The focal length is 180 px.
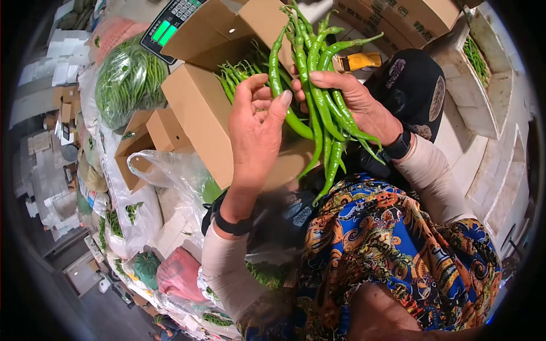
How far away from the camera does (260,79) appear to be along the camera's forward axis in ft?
0.697

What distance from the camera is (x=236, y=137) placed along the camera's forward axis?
0.194m

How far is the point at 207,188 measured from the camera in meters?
0.431

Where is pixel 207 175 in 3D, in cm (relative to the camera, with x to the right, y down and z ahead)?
(-17.8, 4.0, 44.2)

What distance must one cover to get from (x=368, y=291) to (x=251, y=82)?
29.6 centimetres

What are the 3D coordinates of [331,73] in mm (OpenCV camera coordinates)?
(70, -106, 184)

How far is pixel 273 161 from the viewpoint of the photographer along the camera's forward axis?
0.205 meters

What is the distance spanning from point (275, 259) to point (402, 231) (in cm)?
70.0

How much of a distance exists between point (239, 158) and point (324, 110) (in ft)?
0.381

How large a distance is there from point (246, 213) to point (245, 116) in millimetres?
131

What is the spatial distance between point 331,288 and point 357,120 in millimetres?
241

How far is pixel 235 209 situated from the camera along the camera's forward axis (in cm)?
21.5

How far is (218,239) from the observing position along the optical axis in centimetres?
23.4

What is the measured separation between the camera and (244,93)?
19.5cm

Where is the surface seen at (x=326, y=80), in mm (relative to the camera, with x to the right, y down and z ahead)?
(62, -95, 185)

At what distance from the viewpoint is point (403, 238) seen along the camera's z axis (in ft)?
0.562

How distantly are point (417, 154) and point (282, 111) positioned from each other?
0.231 meters

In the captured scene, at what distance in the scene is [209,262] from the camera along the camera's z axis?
0.245 m
